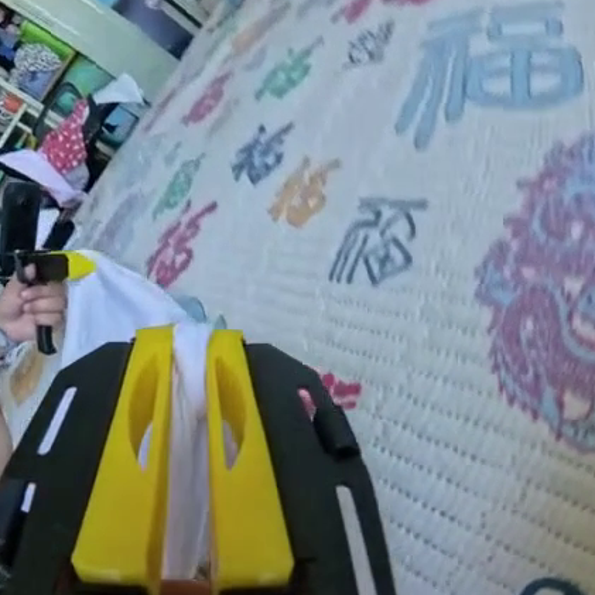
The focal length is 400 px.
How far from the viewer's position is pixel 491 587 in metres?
0.137

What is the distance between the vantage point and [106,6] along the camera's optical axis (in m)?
2.157

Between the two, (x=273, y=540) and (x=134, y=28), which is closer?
(x=273, y=540)

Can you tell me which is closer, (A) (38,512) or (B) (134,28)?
(A) (38,512)

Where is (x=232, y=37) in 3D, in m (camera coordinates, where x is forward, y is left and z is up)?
(0.826, 0.116, 0.608)

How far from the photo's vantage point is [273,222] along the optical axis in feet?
1.177

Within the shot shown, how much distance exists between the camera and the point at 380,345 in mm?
233

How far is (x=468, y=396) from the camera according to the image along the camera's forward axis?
189 mm

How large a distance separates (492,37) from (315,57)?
0.796ft

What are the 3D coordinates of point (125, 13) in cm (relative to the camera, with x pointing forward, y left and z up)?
(241.3, 113.3, 218.8)

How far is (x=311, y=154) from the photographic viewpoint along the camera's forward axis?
1.217 feet

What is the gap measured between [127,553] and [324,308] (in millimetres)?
229

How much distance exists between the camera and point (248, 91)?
56.8 centimetres

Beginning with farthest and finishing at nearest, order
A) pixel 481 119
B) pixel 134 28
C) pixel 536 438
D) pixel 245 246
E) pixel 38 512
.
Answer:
pixel 134 28 > pixel 245 246 > pixel 481 119 > pixel 536 438 > pixel 38 512

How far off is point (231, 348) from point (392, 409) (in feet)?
0.430

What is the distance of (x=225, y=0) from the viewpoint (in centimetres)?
120.6

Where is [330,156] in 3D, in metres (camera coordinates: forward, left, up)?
(0.351, -0.032, 0.125)

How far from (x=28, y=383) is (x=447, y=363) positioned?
2.400 ft

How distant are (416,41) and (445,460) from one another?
14.40 inches

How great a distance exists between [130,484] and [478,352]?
18.1cm

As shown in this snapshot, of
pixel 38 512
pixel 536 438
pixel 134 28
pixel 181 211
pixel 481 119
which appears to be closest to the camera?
pixel 38 512

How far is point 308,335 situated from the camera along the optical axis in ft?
0.890

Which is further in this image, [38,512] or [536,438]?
[536,438]
